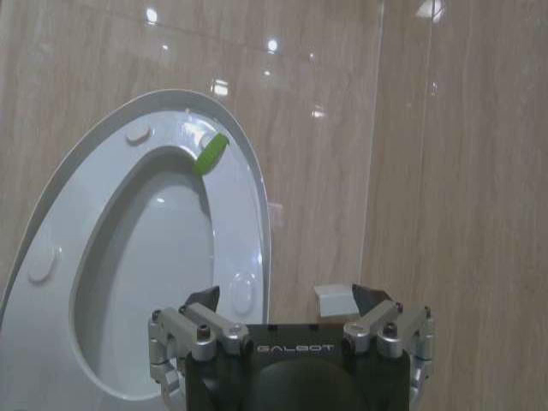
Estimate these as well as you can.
dist the lid at column 145, row 273 to the point at column 458, row 26?

25.8 inches

How far off is the point at column 455, row 232 from the point at column 217, row 70?

25.9 inches

Estimate depth: the lid at column 145, row 273.

19.1 inches

Between the point at column 458, row 26 and the point at column 320, row 50, which is nearer the lens?

The point at column 458, row 26

Which object has the greater depth, the point at column 231, row 196 or the point at column 348, row 197?

The point at column 348, row 197

how far past the point at column 455, row 232 is the point at column 217, row 70, depth-wise

13.1 inches

Tell me how far it is between the point at column 109, row 348 and the point at column 348, row 197.

24.8 inches

How distant is the point at column 231, row 196 from the point at column 320, row 50?

20.6 inches

